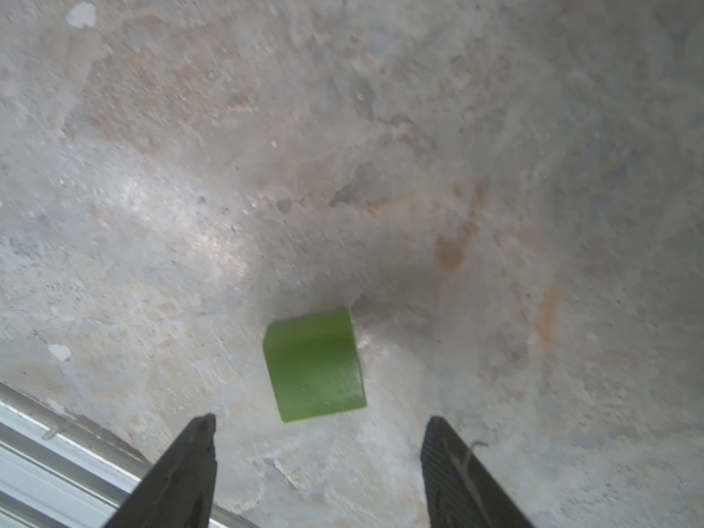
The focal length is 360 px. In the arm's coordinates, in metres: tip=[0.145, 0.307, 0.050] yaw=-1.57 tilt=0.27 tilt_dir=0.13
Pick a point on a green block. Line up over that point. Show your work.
Green block: pixel (311, 356)
Where the gripper would land: (321, 375)
Offset right in the image ≈ -0.004 m
Offset up in the image ≈ 0.007 m
Image right, in the arm's axes = (cos(yaw), sin(yaw)) = (cos(-1.57), sin(-1.57)) = (0.001, -1.000)
Image up, in the arm's axes = (-sin(yaw), cos(yaw)) = (1.000, 0.001)
Move = offset right × image right + offset up × image up = -0.004 × (0.001, -1.000) + 0.007 × (1.000, 0.001) = (0.007, 0.004) m
Goal = tip + move = (0.145, 0.307) + (0.007, 0.004) = (0.152, 0.311) m
Distance to move = √(0.007² + 0.004²) = 0.008 m
Lined up already (within 0.02 m)? 0.008 < 0.02, so yes
